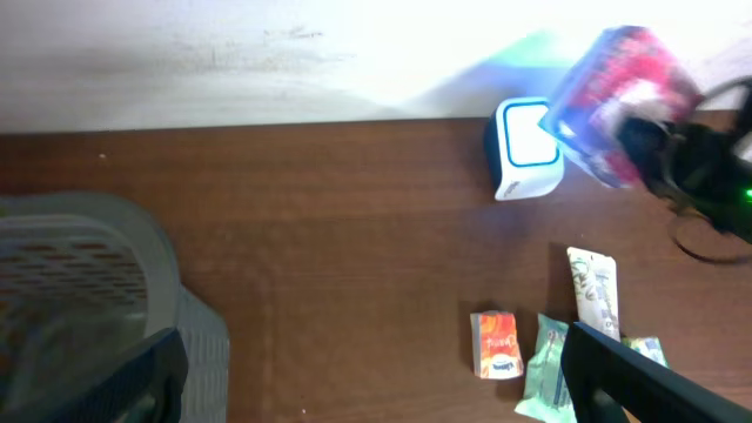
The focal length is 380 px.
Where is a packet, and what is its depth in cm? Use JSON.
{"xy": [497, 358], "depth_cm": 45.8}
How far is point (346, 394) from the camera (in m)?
0.460
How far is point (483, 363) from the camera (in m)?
0.457
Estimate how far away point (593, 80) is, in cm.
32.4
